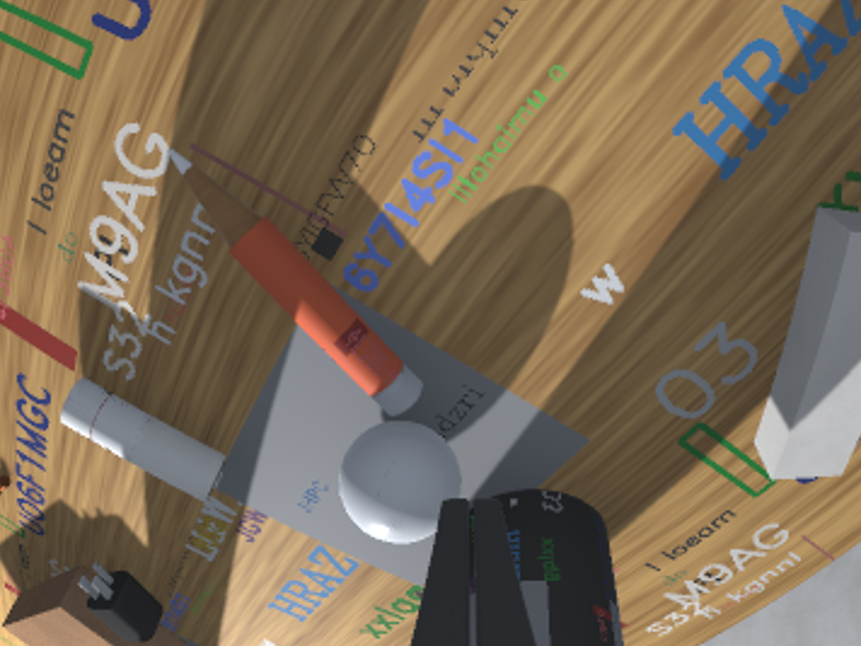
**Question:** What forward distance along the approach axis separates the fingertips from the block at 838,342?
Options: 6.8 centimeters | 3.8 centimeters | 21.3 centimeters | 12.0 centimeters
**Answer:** 3.8 centimeters

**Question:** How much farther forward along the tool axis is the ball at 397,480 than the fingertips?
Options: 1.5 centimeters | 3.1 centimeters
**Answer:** 3.1 centimeters

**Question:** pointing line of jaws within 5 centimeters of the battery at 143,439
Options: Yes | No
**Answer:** No

